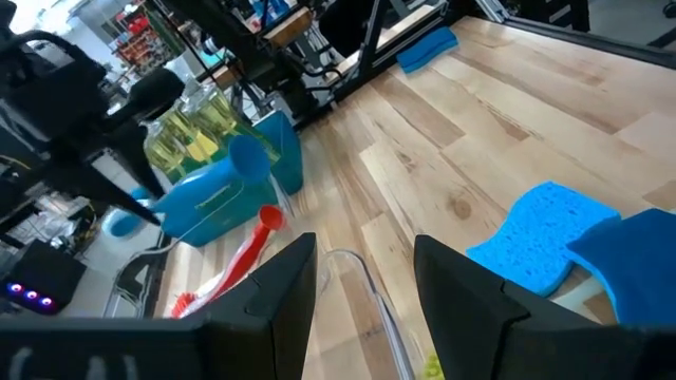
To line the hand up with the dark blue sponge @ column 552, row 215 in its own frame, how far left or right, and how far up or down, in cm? 17.2 cm to the right and 6.2 cm down.
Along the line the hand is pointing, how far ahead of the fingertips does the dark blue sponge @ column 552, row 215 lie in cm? 17.2 cm.
